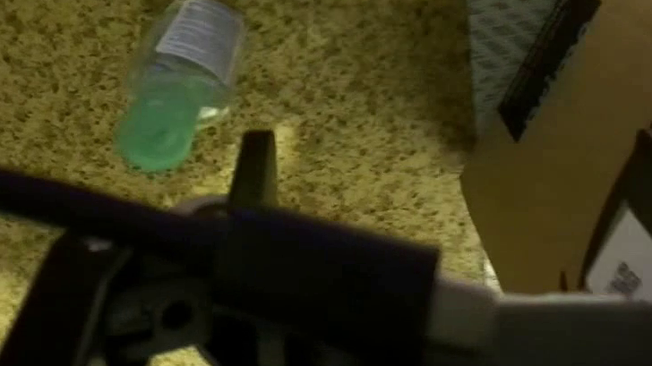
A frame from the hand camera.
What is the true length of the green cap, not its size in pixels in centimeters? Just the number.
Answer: 3.3
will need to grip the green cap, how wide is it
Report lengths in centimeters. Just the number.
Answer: 2.3
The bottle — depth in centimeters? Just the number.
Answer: 22.4
